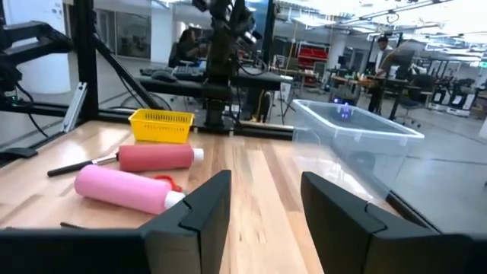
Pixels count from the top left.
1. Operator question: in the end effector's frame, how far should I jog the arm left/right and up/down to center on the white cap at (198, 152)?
left 10.8 cm, down 15.7 cm
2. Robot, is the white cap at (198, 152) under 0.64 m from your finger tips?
yes
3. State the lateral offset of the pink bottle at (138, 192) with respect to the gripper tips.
left 16.5 cm
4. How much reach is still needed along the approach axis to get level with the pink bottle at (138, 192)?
~20.9 cm
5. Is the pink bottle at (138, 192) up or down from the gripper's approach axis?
down
